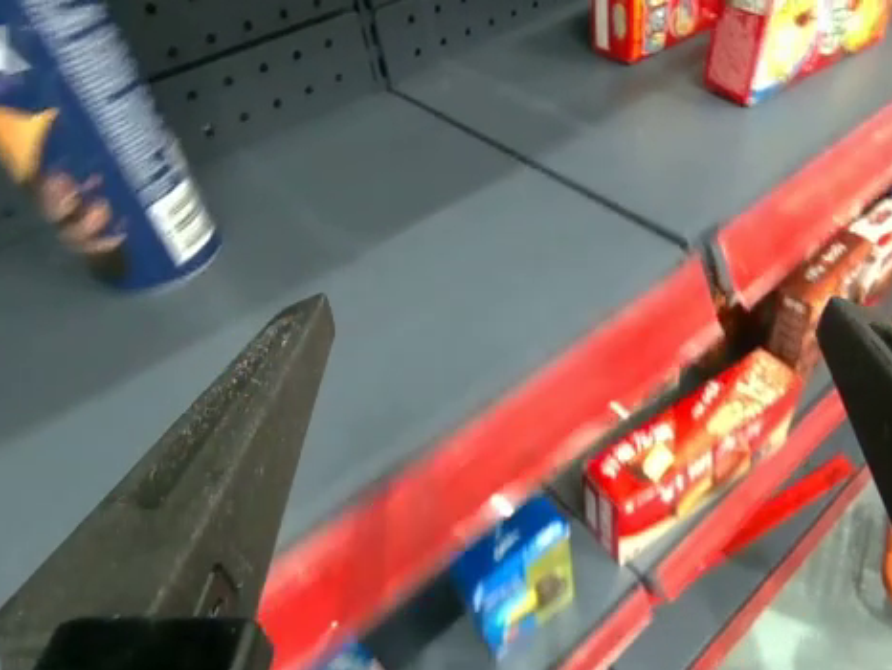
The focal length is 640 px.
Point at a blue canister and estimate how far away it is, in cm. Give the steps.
Position in the image: (106, 134)
Edges: (11, 179), (135, 63)
Span in pixels = sqrt((135 - 11)^2 + (179 - 63)^2) = 170 px
Physical span ≈ 7.6 cm
Depth = focal length * physical span / span in pixels = 640 * 7.6 / 170 = 28.6 cm
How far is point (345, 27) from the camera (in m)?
0.424
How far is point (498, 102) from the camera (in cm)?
43.5
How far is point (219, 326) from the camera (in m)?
0.302
